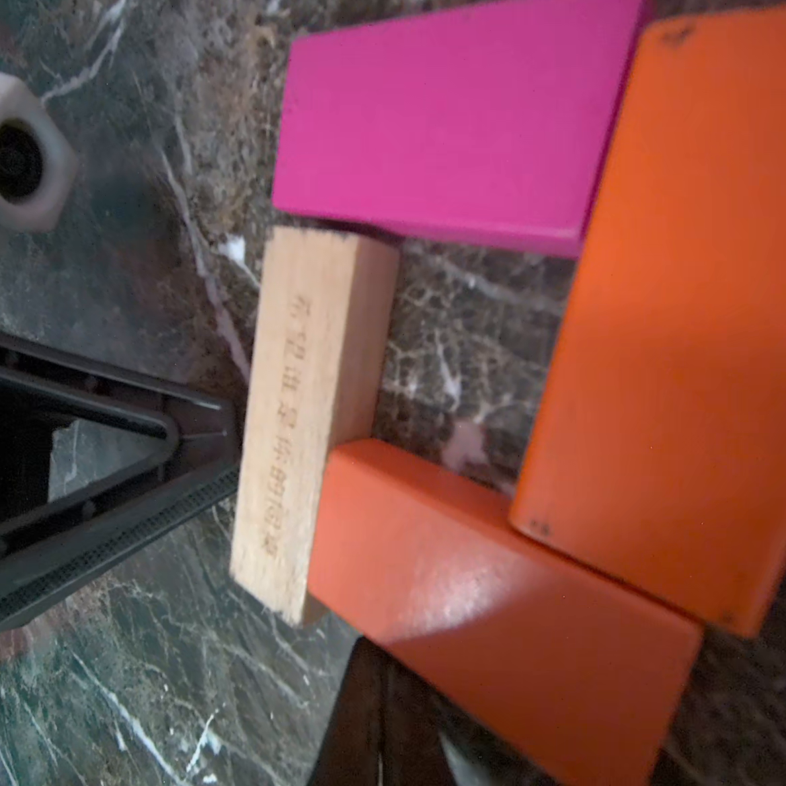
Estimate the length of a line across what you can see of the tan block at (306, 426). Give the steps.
Real span ≈ 7.4 cm
Opposite edges: (279, 613), (335, 232)
Span in the image = √((335 − 279)² + (613 − 232)²) = 385 px
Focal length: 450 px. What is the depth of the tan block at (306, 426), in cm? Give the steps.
Depth = focal length × real span / span in the image = 450 × 7.4 / 385 = 8.6 cm
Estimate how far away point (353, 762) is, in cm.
6.2
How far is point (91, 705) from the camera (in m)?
0.199
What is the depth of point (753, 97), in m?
0.047
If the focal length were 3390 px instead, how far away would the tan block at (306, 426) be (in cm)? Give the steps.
Depth = focal length × real span / span in the image = 3390 × 7.4 / 385 = 65.2 cm
